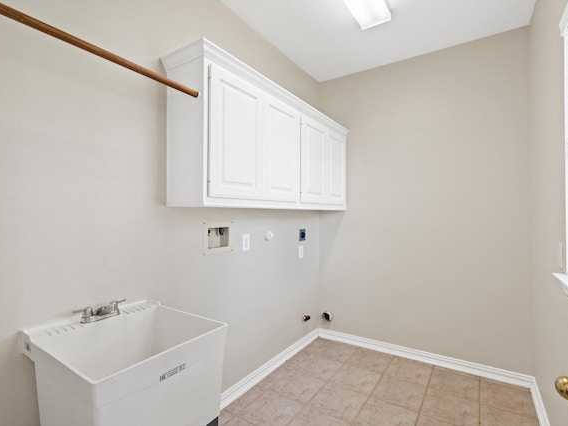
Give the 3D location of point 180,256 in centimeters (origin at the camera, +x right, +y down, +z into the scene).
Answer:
(-61, 26, 185)

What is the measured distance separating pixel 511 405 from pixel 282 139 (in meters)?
2.41

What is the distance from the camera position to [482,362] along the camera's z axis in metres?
2.43

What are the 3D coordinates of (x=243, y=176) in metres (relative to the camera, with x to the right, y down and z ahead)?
(-0.24, -0.22, 1.82)

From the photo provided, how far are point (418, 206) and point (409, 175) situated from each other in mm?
292

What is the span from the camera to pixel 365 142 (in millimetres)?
2984

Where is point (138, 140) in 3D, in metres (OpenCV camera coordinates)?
(-0.76, -0.38, 1.64)

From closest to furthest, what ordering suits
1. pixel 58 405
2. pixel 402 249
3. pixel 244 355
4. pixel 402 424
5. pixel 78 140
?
pixel 58 405
pixel 78 140
pixel 402 424
pixel 244 355
pixel 402 249

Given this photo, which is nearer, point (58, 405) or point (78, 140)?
point (58, 405)

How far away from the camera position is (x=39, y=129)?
1291mm

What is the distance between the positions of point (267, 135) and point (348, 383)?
1.93 m

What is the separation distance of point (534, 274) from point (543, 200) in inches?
25.4

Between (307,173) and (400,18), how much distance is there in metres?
1.31

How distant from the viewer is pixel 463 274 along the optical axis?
98.7 inches

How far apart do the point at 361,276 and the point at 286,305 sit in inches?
31.5

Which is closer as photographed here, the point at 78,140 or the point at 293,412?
the point at 78,140

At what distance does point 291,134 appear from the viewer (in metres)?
2.29

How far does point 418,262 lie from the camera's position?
8.85 ft

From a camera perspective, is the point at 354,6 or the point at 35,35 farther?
the point at 354,6

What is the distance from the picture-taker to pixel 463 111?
251cm

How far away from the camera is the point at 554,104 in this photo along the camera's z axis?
1.58m

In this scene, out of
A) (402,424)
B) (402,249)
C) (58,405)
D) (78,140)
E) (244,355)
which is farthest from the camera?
(402,249)

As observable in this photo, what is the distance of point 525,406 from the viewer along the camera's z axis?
2.03 m
